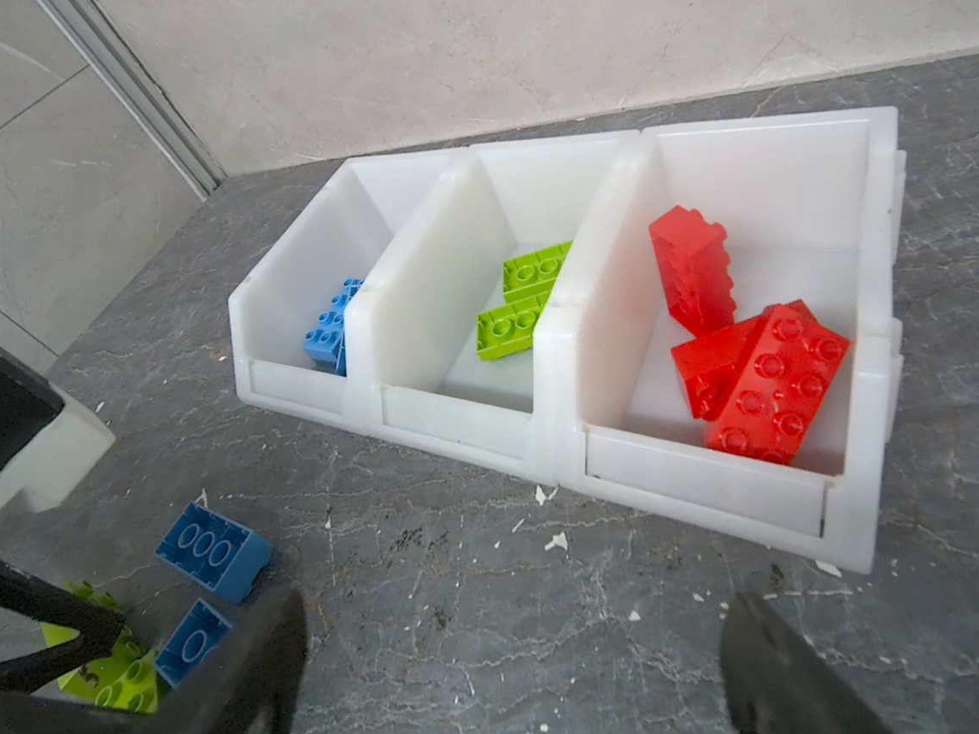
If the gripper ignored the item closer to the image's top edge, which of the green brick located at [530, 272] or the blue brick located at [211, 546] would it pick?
the blue brick
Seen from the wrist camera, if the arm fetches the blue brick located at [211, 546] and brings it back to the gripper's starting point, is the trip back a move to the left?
no
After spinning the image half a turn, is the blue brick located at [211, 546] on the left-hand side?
no
